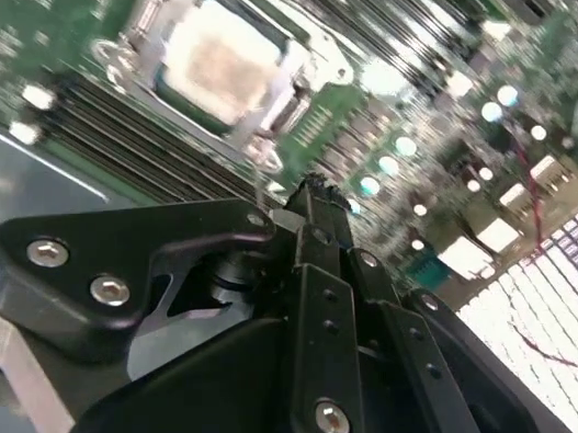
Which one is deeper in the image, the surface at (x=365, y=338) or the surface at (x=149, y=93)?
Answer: The surface at (x=149, y=93)
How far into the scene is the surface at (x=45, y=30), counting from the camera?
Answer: Roughly 195 mm
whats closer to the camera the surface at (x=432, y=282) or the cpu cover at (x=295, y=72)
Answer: The cpu cover at (x=295, y=72)
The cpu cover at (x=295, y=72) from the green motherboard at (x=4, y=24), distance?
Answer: Roughly 132 mm
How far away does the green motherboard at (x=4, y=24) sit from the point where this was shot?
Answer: Roughly 195 mm
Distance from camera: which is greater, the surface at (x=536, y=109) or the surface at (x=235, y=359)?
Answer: The surface at (x=536, y=109)
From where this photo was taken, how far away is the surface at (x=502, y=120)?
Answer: Roughly 208 mm
